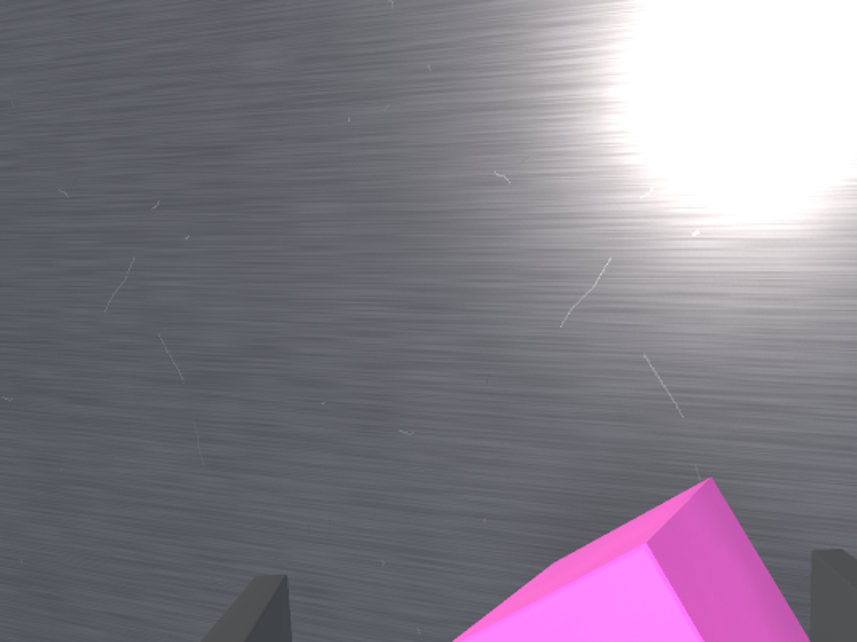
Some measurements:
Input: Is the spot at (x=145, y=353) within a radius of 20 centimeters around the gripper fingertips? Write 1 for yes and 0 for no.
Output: 0
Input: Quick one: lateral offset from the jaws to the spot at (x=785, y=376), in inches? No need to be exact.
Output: 3 inches to the right
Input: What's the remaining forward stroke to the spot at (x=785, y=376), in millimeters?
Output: 130 millimeters
